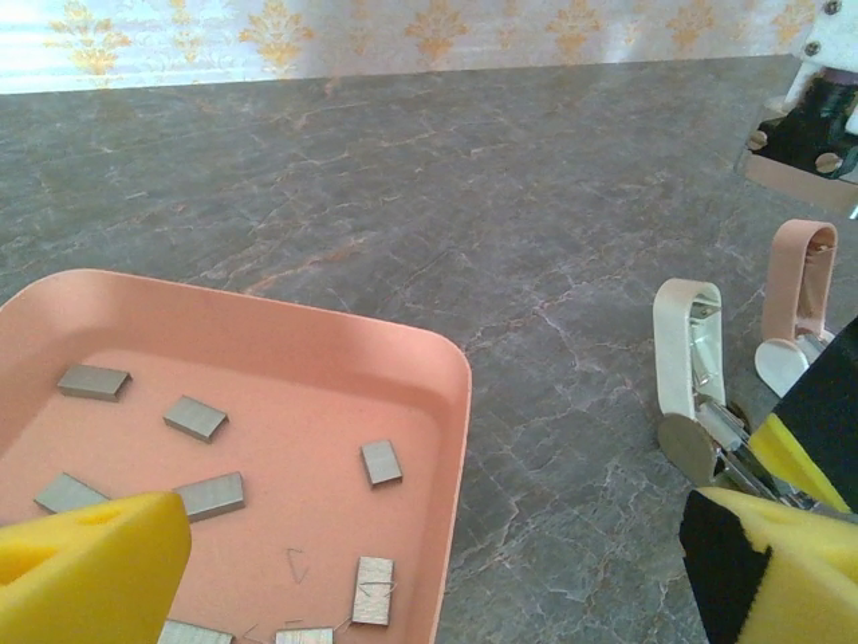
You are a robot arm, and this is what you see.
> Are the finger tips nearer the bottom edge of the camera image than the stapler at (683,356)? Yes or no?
yes
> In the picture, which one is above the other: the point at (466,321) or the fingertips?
the point at (466,321)
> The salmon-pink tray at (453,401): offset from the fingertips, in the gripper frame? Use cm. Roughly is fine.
right 1 / down 5 / forward 11
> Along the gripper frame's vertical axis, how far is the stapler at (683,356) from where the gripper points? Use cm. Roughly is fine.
down 3
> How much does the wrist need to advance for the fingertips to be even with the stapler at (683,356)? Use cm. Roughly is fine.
11
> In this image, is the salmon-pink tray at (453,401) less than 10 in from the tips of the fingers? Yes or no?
yes
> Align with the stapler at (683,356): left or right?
right
